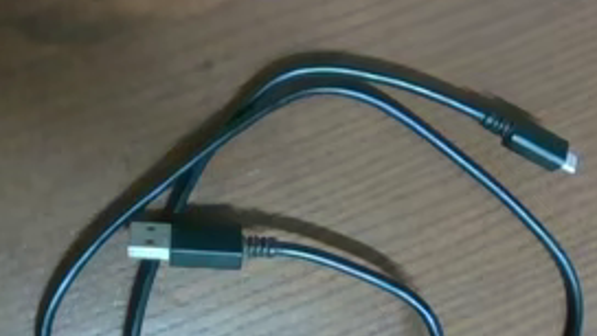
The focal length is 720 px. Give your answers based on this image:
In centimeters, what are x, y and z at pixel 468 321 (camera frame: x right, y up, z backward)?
(5.8, -5.3, -24.1)

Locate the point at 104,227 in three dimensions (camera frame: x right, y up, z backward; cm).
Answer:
(-5.8, -1.8, -21.1)

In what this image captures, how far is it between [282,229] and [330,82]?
0.05 metres

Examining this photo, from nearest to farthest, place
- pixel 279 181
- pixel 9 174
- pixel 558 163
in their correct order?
pixel 9 174, pixel 279 181, pixel 558 163

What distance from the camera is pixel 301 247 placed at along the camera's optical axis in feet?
0.74

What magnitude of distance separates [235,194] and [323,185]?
2.9 cm

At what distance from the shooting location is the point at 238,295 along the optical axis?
22.0 cm

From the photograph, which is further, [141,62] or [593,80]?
[593,80]

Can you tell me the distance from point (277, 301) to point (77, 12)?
106 mm

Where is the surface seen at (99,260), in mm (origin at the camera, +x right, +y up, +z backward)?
(-59, -28, -210)

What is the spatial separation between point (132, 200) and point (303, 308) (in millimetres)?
64

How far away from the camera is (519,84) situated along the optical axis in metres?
0.25

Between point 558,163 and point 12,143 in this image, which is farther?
point 558,163

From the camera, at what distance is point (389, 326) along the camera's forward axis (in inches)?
9.18

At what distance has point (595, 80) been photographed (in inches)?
10.31

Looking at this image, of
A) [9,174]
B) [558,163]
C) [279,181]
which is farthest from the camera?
[558,163]

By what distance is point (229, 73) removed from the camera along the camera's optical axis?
0.23 m

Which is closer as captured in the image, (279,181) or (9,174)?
(9,174)

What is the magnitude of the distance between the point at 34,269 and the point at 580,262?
0.18 metres

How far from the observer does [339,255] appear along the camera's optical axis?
23.1cm

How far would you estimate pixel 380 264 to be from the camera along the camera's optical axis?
23.4 cm

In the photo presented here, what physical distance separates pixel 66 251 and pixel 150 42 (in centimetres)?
6.7

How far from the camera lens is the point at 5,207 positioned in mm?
204
